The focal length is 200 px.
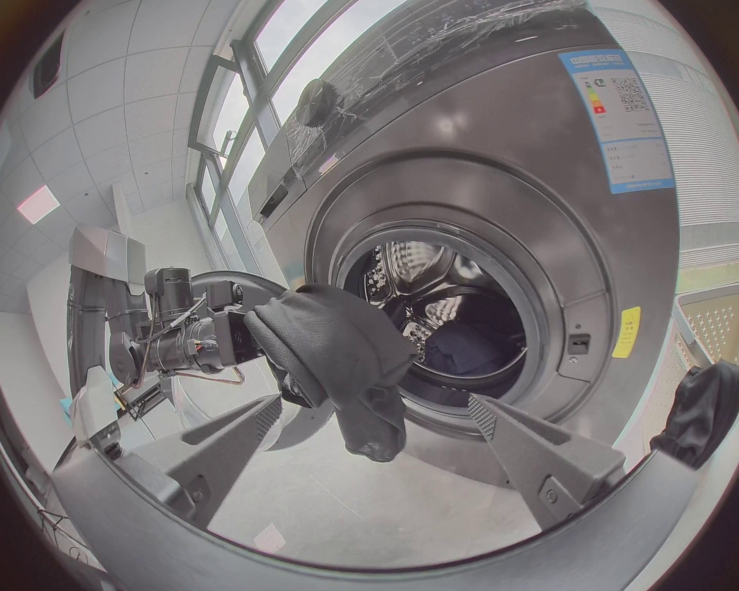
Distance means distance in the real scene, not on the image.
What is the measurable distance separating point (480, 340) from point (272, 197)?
48.9 centimetres

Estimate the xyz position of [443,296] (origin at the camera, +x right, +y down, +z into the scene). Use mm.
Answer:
(208, 2, 547)

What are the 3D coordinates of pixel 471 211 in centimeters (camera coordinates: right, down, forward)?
(9.2, -7.5, 16.2)

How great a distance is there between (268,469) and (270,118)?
75.36 inches

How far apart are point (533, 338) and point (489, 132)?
186mm

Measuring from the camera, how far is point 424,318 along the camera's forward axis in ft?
2.066

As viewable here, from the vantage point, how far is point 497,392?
9.96 inches

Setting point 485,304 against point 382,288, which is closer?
point 485,304

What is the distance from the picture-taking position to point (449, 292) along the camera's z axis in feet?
1.736

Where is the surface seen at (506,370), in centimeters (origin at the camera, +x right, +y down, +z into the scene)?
(21.9, 12.1, 27.6)

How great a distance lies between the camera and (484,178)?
0.138m

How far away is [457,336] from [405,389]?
16.2 cm

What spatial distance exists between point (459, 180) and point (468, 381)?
333 millimetres

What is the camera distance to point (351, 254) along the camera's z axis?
26.9 cm

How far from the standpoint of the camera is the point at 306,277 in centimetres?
36.1

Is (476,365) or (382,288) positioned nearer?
(476,365)

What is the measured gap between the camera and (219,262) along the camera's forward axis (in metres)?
2.587

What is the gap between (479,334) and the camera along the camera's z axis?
16.55 inches

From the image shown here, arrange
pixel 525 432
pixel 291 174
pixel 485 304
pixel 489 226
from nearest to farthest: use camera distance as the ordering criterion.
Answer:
pixel 525 432, pixel 489 226, pixel 291 174, pixel 485 304

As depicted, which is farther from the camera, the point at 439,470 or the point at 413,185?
the point at 439,470

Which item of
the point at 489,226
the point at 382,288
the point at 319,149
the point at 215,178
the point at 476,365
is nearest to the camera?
the point at 489,226

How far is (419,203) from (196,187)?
12.236ft

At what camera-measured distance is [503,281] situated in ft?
0.537
